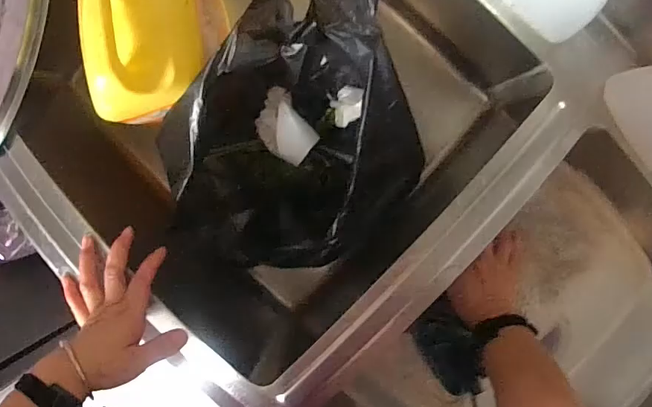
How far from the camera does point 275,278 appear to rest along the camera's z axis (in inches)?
25.41

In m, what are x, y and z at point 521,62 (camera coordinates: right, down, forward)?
(0.251, -0.181, 0.535)

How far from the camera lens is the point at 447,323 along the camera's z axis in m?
0.57

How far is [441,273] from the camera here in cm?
38.8

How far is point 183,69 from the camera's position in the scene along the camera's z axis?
40.5cm

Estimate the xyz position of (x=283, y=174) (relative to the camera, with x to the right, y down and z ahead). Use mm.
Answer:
(-55, -37, 592)

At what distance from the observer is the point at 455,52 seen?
0.56 m

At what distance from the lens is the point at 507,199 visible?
0.38m

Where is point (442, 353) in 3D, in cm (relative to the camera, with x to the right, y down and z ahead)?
(15.6, 20.9, 59.5)

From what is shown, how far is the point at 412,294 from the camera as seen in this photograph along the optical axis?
393 millimetres

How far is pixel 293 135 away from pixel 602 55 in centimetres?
35.8

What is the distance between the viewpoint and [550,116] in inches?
14.56

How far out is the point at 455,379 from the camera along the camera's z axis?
59.5 centimetres
